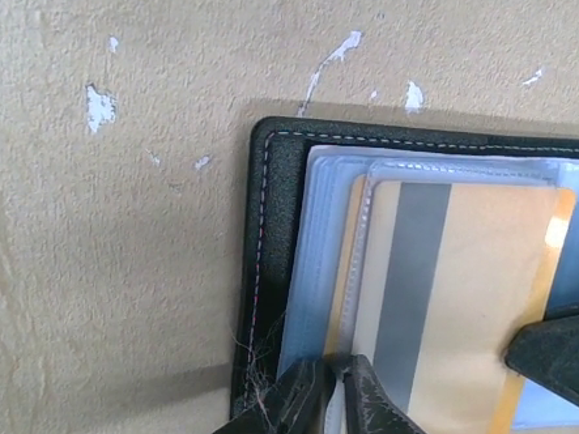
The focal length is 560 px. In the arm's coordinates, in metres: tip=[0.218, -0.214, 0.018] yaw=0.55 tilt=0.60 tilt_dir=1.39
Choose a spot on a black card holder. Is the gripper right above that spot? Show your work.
Black card holder: pixel (285, 136)
Going straight down, the gripper lands at: (318, 349)
Gap right in the picture: about -0.009 m
Gap up in the picture: about 0.060 m
Picture right, in the arm's axes = (cos(yaw), sin(yaw)) = (cos(0.55), sin(0.55)) = (0.853, 0.523)
Picture up, in the arm's axes = (-sin(yaw), cos(yaw)) = (-0.523, 0.853)
Move = gap right * picture right + gap up * picture up = -0.009 * (0.853, 0.523) + 0.060 * (-0.523, 0.853) = (-0.039, 0.046) m
New position = tip + move = (0.218, -0.214) + (-0.039, 0.046) = (0.179, -0.168) m
Distance to move = sqrt((-0.039)^2 + 0.046^2) = 0.060 m
Lined up (within 0.02 m)? 0.060 >= 0.02, so no
